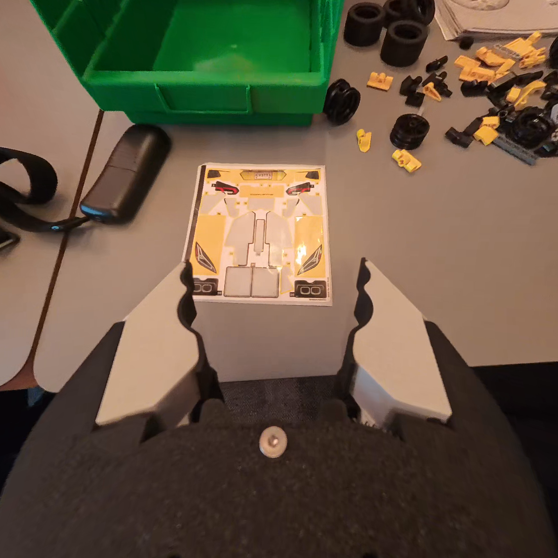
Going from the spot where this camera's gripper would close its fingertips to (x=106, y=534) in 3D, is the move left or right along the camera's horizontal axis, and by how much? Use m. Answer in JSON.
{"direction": "left", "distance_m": 0.028}

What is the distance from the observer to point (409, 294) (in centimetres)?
17.5

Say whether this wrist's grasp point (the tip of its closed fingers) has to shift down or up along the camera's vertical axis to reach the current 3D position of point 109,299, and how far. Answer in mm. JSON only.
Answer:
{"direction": "down", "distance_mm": 30}

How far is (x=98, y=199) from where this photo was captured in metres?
0.193

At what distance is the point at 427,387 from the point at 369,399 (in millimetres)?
16

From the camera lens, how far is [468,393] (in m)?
0.063

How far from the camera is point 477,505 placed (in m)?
0.044

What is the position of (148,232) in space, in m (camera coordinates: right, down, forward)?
(-0.111, -0.039, 0.199)

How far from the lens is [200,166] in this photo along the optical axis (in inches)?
8.81

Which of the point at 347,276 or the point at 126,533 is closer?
the point at 126,533

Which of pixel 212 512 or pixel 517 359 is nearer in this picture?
pixel 212 512

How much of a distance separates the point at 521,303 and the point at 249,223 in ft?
0.700

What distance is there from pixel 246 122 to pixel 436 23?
29.1 cm

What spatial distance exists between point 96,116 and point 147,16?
0.420 feet

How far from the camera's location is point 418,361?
0.072 metres

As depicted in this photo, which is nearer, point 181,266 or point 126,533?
point 126,533

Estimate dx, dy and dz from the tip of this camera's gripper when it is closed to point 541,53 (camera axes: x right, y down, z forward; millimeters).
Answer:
(291, -236, 107)

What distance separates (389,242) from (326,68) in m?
0.144

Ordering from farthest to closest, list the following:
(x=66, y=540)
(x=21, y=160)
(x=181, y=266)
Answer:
(x=21, y=160) > (x=181, y=266) > (x=66, y=540)

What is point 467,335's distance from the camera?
16.3 centimetres

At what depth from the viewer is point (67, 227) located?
0.599 ft

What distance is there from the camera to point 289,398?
770 millimetres

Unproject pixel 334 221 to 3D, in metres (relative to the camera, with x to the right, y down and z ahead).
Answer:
(0.047, -0.049, 0.199)

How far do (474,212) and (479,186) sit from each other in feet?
0.097

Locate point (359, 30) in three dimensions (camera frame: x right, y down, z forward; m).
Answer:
(0.093, -0.285, 0.269)

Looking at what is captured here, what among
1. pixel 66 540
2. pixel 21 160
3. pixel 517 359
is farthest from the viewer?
pixel 21 160

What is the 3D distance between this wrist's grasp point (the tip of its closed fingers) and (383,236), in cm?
9.7
